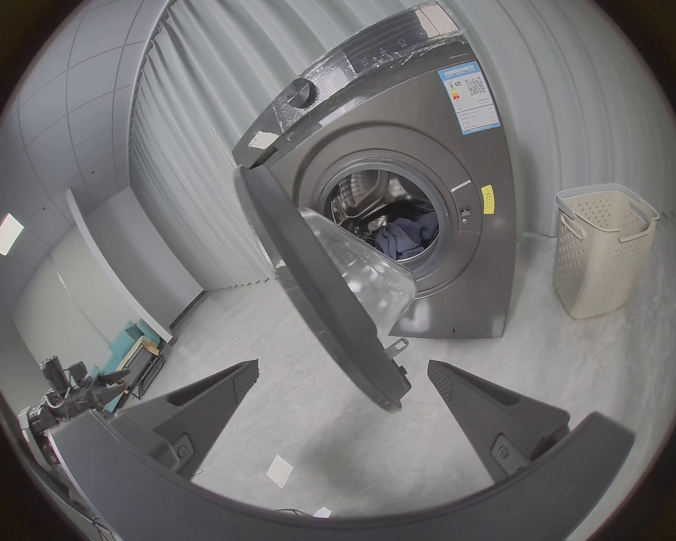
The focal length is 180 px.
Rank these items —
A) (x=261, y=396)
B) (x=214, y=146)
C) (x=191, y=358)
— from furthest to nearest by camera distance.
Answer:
(x=191, y=358)
(x=214, y=146)
(x=261, y=396)

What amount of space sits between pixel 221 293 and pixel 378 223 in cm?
291.4

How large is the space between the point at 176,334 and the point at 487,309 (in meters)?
3.768

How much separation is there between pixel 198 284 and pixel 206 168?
2.913m

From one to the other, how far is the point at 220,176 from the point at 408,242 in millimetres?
1422

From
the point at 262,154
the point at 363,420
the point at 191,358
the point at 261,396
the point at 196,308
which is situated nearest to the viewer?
the point at 262,154

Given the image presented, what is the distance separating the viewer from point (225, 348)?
126.5cm

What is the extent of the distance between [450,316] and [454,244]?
25.0 cm

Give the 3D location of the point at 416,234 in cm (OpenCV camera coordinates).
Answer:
(23.7, -11.0, 52.7)

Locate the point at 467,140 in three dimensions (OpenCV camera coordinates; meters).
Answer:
(0.207, -0.210, 0.217)

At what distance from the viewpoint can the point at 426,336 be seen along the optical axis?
0.597 metres

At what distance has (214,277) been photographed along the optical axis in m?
2.474

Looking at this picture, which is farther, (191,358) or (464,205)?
(191,358)

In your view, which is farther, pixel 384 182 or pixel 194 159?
pixel 194 159

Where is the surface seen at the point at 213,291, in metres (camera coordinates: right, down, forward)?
(-2.473, 0.422, 3.166)

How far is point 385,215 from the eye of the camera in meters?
0.700

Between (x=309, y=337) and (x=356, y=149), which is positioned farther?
(x=309, y=337)

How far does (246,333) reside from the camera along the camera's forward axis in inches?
50.52

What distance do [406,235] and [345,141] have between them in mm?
309

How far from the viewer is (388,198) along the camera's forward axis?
2.077 feet

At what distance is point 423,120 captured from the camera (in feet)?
0.750

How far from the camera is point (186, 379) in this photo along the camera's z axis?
1.149 meters

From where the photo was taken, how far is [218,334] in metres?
1.549
